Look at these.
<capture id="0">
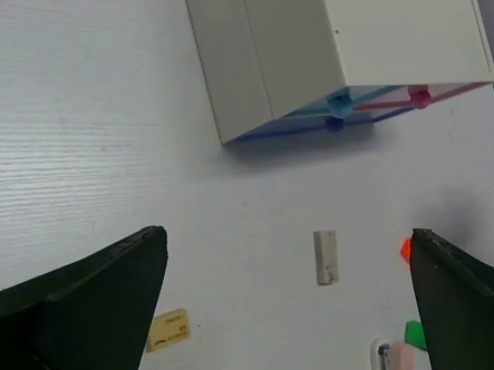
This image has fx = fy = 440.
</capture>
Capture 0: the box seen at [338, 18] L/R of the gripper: right
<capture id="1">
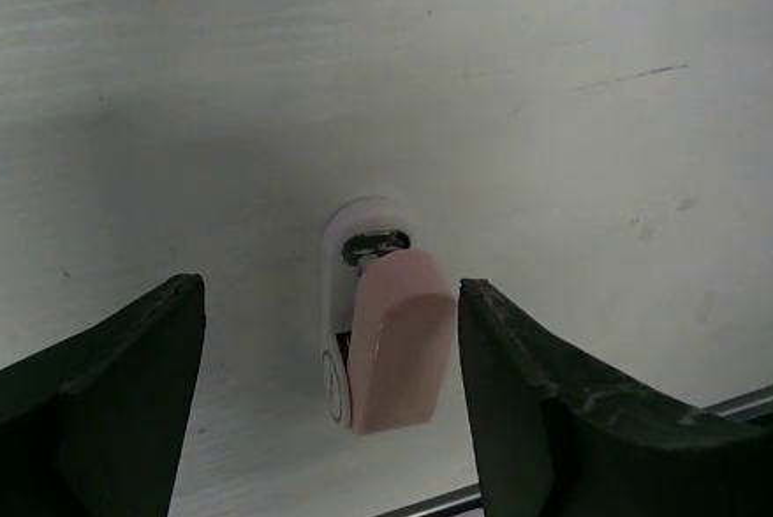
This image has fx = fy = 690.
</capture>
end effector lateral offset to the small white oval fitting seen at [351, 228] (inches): 0.2 right
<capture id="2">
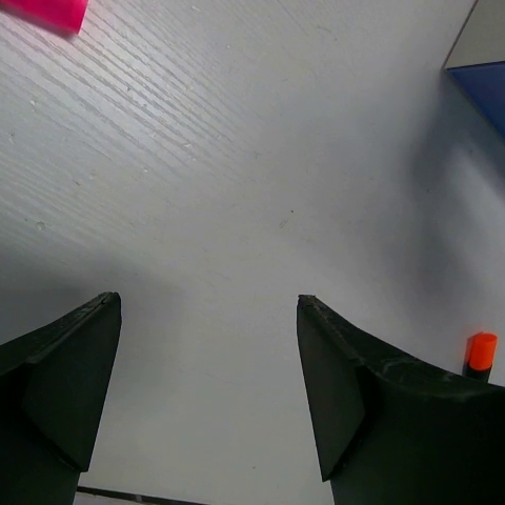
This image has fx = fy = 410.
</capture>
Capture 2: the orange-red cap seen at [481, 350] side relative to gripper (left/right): right
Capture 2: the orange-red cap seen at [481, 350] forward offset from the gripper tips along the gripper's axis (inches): 4.2
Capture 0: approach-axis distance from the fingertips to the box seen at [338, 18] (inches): 7.5
